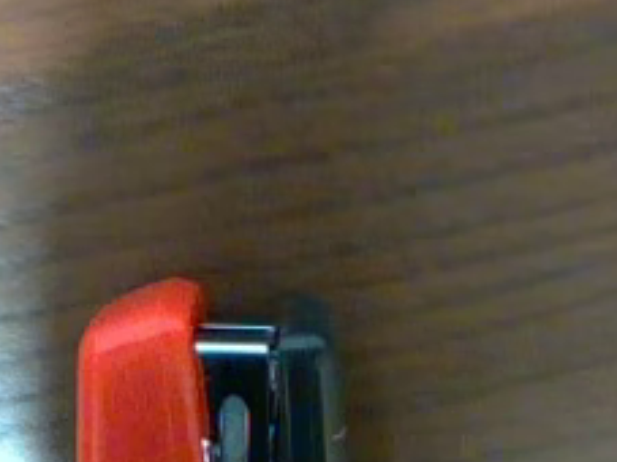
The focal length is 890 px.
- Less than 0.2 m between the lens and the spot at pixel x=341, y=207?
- yes
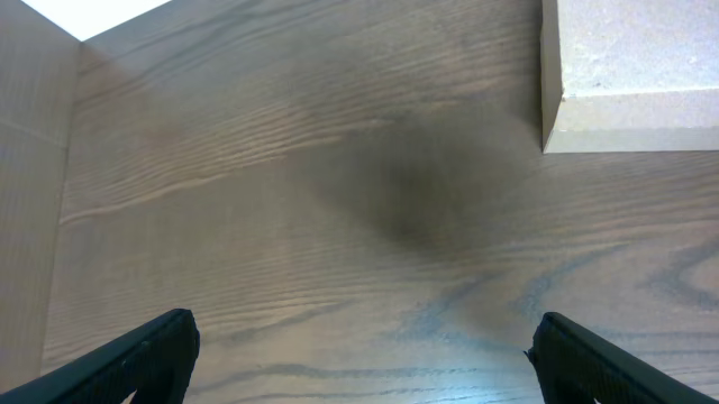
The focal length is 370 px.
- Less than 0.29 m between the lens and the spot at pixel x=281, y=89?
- no
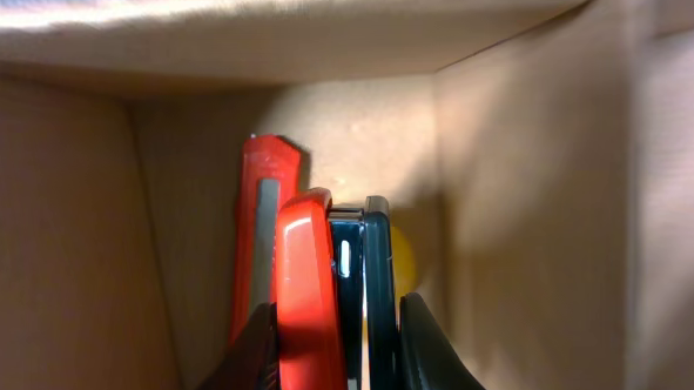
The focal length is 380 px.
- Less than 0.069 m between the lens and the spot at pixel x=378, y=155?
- no
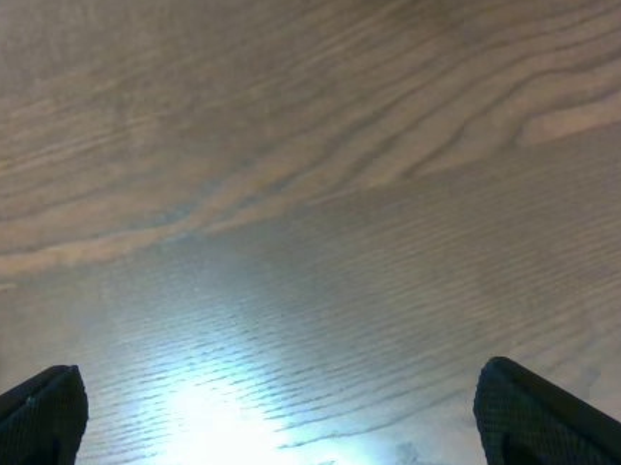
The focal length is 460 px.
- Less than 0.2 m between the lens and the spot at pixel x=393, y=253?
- no
